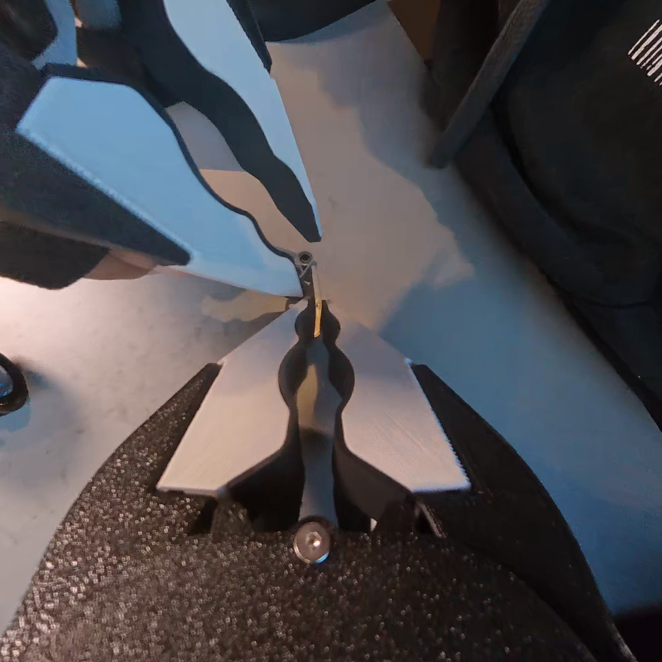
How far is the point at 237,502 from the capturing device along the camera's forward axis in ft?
0.21

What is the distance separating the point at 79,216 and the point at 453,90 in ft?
0.67

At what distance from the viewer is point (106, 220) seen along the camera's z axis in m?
0.07

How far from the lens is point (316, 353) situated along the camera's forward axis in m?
0.16

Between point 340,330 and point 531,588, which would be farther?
point 340,330

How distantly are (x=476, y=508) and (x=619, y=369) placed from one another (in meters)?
0.16

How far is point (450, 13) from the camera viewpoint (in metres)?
0.19

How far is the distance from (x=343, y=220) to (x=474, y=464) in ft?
0.49

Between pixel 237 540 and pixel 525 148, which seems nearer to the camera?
pixel 237 540

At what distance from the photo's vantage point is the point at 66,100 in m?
0.06

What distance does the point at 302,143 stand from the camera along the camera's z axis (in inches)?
7.92

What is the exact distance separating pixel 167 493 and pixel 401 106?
252mm

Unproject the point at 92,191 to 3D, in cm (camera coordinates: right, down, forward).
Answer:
(-5.0, -2.9, 6.6)

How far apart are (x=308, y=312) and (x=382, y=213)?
0.313ft

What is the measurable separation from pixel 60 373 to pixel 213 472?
12.8 cm

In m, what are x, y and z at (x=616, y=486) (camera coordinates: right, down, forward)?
(0.130, 0.071, 0.150)

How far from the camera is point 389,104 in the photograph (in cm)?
21.8

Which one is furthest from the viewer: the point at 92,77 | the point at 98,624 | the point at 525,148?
the point at 525,148

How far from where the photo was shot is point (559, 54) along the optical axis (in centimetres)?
13.2

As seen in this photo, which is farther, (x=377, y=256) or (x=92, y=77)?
(x=377, y=256)

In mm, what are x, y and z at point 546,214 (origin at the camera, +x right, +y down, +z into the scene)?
(99, -53, 152)

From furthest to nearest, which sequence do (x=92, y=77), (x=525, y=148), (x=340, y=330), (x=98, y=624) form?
(x=525, y=148) > (x=340, y=330) > (x=92, y=77) > (x=98, y=624)

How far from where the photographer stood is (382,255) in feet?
0.59
